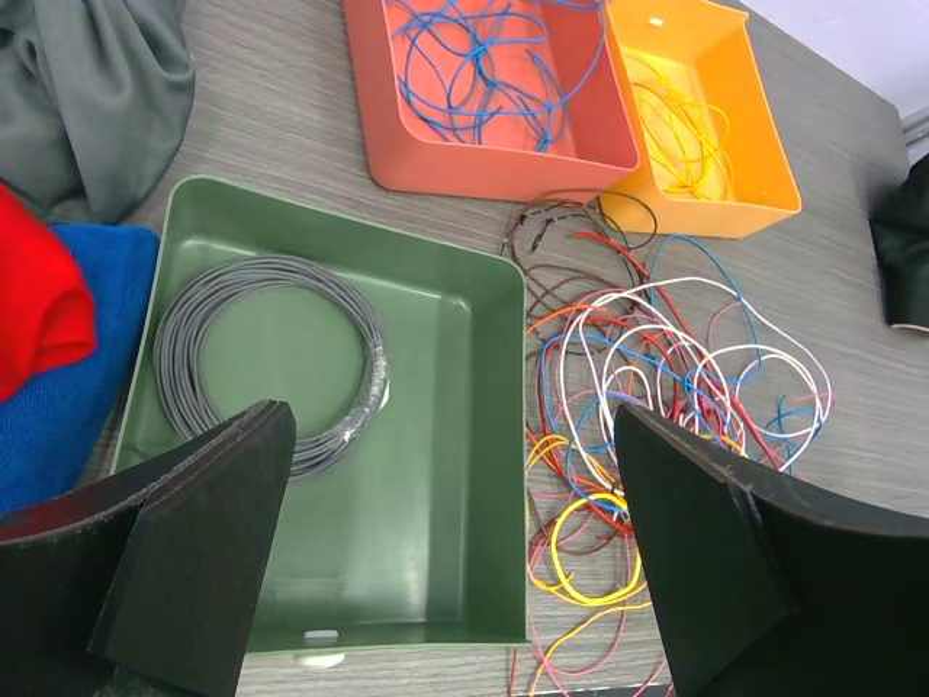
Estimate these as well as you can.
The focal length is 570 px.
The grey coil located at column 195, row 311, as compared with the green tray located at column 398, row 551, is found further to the left in the image.
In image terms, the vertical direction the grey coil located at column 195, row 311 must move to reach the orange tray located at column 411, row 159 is up.
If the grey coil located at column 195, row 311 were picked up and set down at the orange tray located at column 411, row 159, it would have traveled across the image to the right.
